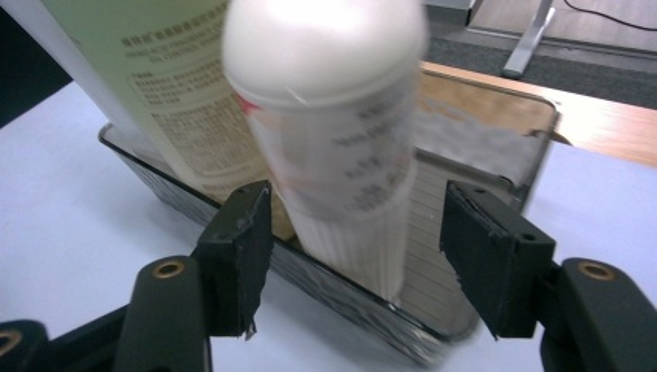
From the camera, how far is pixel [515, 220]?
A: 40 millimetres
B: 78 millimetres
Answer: B
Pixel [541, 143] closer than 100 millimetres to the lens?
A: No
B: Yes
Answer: A
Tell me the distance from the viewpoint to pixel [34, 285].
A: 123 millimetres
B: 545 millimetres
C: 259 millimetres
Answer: C
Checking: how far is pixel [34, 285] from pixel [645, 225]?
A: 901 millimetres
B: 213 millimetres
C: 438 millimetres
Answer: C
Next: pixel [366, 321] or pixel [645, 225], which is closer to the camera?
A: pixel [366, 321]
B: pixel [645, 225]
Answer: A
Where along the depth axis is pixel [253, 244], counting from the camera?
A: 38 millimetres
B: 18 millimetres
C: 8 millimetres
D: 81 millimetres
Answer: D
